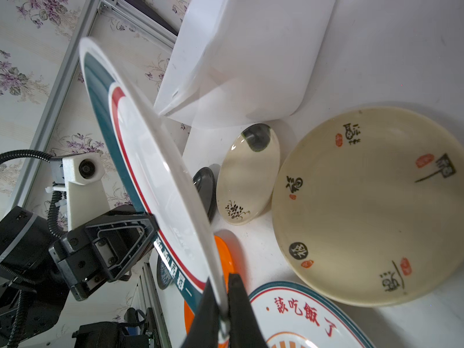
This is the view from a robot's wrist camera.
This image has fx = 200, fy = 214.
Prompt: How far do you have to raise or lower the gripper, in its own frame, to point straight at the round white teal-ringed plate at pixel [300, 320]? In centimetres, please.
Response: 10cm down

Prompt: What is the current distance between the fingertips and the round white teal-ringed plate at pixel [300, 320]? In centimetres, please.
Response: 13cm

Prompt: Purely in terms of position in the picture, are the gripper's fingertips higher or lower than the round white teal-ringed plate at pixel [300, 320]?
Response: higher

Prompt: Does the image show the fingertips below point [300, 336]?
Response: no

